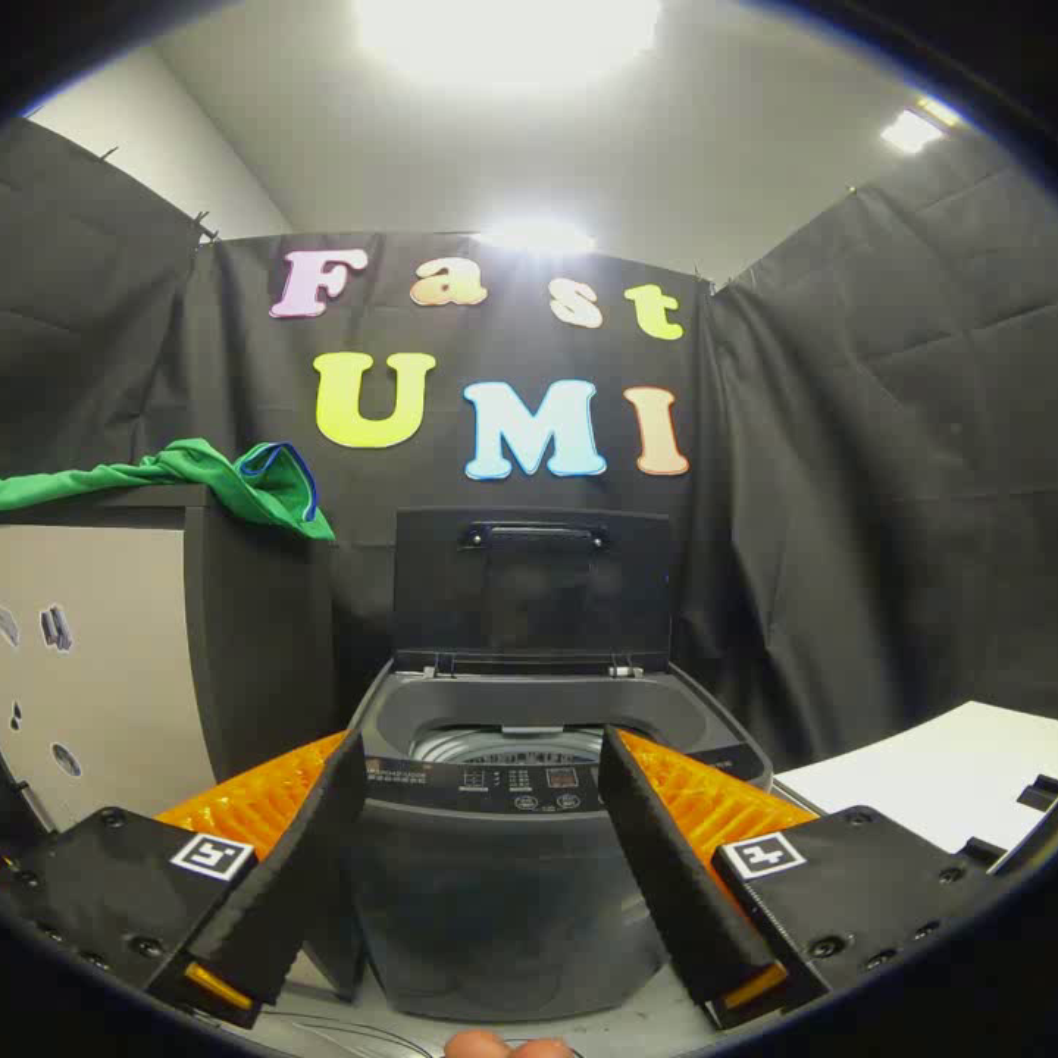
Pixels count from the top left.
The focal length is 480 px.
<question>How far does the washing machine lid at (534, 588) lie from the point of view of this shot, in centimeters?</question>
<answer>56.8 centimeters or so.</answer>
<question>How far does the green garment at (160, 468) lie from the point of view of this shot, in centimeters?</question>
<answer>25.4 centimeters or so.</answer>
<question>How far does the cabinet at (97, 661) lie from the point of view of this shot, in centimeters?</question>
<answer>25.8 centimeters or so.</answer>
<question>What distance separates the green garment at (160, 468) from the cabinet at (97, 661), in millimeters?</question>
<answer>~175 millimeters</answer>
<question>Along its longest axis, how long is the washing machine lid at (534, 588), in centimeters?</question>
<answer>Maybe 33.9 centimeters.</answer>
